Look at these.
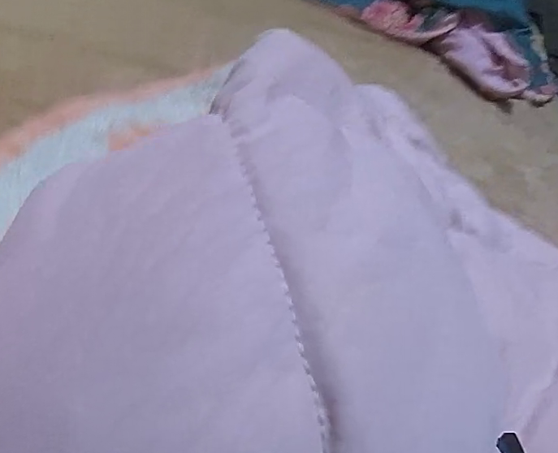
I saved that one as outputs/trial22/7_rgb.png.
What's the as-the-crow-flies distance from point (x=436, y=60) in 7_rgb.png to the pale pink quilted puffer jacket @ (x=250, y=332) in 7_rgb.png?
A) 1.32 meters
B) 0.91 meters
B)
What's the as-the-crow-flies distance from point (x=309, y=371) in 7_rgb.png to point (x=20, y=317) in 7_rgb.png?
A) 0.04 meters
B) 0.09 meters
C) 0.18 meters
A)
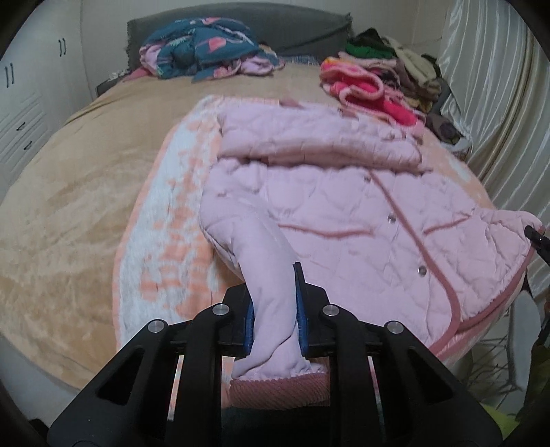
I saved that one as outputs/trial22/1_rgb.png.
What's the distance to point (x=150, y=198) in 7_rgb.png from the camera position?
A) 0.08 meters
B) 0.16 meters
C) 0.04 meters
A)
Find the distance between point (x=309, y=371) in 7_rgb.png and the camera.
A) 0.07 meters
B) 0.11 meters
A)
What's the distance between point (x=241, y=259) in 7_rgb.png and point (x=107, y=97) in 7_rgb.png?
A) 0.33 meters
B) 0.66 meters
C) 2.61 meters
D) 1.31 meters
A)
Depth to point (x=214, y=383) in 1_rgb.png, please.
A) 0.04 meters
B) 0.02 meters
A)
